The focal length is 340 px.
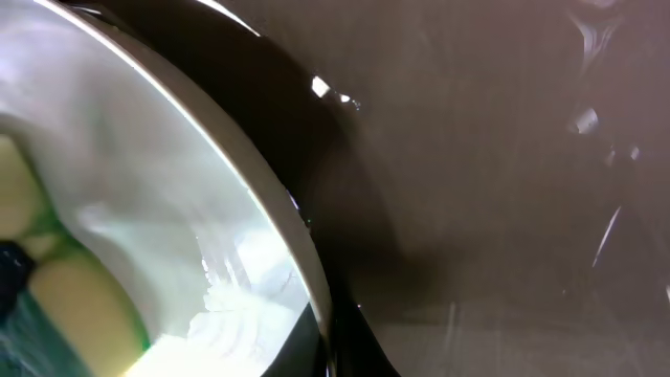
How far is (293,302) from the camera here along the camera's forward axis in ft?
0.335

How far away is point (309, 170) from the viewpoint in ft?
0.276

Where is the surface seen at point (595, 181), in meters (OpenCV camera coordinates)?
(0.048, -0.001, 0.062)

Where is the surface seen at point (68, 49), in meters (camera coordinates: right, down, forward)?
(-0.074, -0.039, 0.095)

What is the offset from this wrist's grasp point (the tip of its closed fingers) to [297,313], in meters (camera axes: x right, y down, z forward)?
(-0.010, 0.004, 0.008)

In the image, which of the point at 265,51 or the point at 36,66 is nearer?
the point at 265,51

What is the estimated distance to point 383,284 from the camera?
0.090m

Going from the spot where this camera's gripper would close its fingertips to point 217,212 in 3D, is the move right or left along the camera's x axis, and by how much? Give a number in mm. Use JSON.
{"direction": "left", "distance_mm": 34}

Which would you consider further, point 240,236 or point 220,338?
point 220,338

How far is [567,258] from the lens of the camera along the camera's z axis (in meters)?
0.069

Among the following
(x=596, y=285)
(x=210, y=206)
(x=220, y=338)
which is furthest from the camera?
(x=220, y=338)

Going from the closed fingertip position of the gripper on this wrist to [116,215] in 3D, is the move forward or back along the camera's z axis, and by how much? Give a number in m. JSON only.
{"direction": "forward", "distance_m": 0.022}

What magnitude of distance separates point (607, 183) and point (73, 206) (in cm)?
15.5

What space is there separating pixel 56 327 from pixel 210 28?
0.124 meters

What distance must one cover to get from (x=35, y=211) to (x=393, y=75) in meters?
0.135

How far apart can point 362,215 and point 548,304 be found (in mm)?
46

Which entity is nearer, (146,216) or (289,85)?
(289,85)

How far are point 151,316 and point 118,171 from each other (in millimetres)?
62

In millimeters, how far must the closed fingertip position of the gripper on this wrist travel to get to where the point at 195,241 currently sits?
49

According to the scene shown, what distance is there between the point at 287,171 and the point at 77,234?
0.315 ft

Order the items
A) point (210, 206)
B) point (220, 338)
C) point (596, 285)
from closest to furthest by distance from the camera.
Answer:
point (596, 285)
point (210, 206)
point (220, 338)

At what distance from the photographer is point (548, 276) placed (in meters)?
0.072

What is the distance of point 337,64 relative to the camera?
71 mm

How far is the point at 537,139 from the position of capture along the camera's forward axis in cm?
6.3

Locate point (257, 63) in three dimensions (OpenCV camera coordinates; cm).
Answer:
(-1.7, -2.8, 7.7)

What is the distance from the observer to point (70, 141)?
0.109m

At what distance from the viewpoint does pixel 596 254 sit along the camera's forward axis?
67 mm
